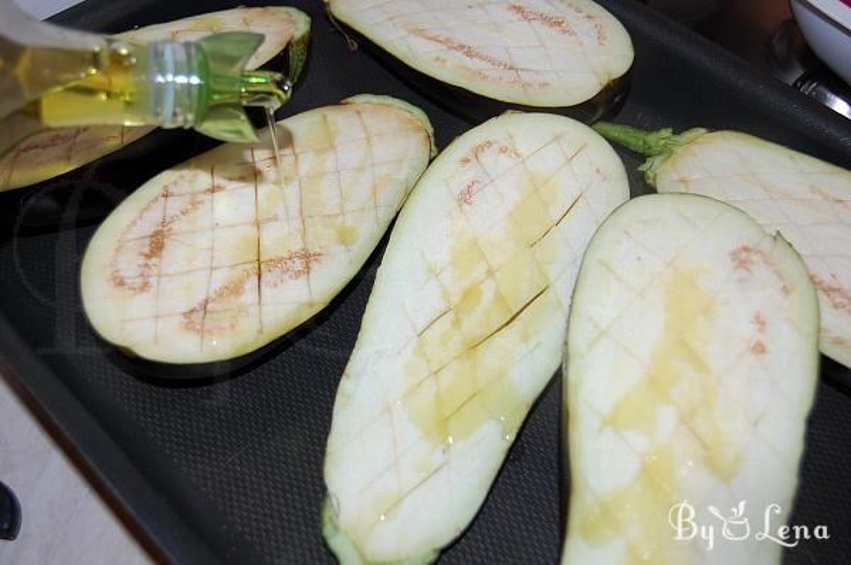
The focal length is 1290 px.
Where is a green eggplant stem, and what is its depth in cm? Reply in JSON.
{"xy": [648, 144], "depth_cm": 56.0}
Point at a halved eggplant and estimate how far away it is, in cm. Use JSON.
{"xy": [253, 232], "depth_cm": 50.8}
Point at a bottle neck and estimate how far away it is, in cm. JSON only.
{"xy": [176, 83], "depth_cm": 44.9}
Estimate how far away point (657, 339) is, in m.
0.475
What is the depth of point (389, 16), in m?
0.578
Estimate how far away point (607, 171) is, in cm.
53.2
